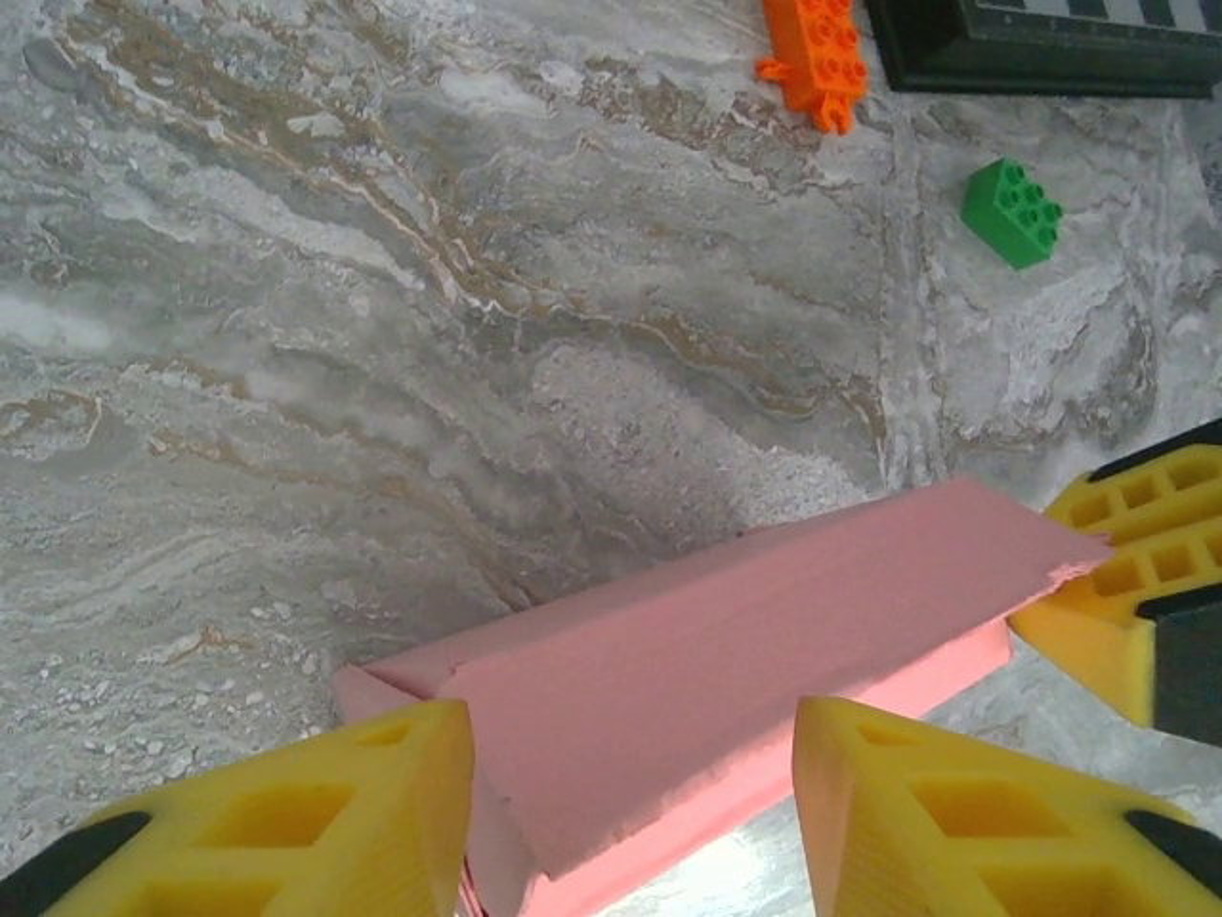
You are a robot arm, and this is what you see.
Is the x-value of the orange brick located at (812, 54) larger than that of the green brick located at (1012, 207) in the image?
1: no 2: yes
1
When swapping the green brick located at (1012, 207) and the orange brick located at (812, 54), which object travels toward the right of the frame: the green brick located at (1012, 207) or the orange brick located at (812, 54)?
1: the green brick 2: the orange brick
2
